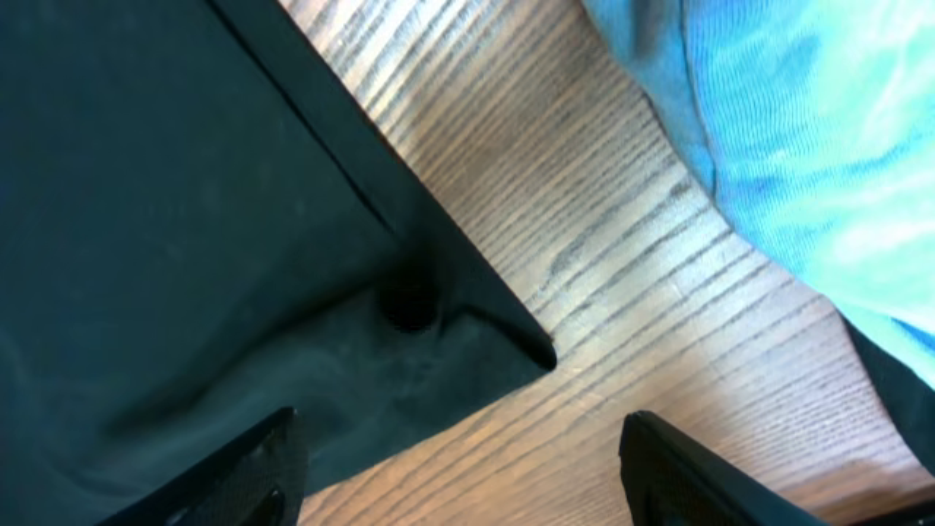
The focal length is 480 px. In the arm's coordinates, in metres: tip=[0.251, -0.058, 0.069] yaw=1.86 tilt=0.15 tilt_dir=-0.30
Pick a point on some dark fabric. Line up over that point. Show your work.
Dark fabric: at (907, 395)
Going straight down, the gripper lands at: (484, 243)
Gap right in the image ≈ 0.152 m
Gap up in the image ≈ -0.049 m
Image right, in the arm's axes = (cos(yaw), sin(yaw)) = (cos(1.86), sin(1.86)) = (-0.285, 0.958)
Image up, in the arm's axes = (-sin(yaw), cos(yaw)) = (-0.958, -0.285)
Move = gap right × image right + gap up × image up = 0.152 × (-0.285, 0.958) + (-0.049) × (-0.958, -0.285) = (0.004, 0.160) m
Goal = tip + move = (0.251, -0.058) + (0.004, 0.160) = (0.255, 0.102) m
Distance to move = √(0.004² + 0.160²) = 0.160 m
Lined up already (within 0.02 m)? 0.160 ≥ 0.02, so no
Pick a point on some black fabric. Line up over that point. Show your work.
Black fabric: at (225, 228)
Going straight down, the gripper lands at: (484, 243)
Gap right in the image ≈ -0.091 m
Gap up in the image ≈ 0.002 m
Image right, in the arm's axes = (cos(yaw), sin(yaw)) = (cos(1.86), sin(1.86)) = (-0.285, 0.958)
Image up, in the arm's axes = (-sin(yaw), cos(yaw)) = (-0.958, -0.285)
Move = gap right × image right + gap up × image up = -0.091 × (-0.285, 0.958) + 0.002 × (-0.958, -0.285) = (0.024, -0.088) m
Goal = tip + move = (0.251, -0.058) + (0.024, -0.088) = (0.275, -0.146) m
Distance to move = √(0.024² + (-0.088)²) = 0.091 m
Lined up already (within 0.02 m)? 0.091 ≥ 0.02, so no
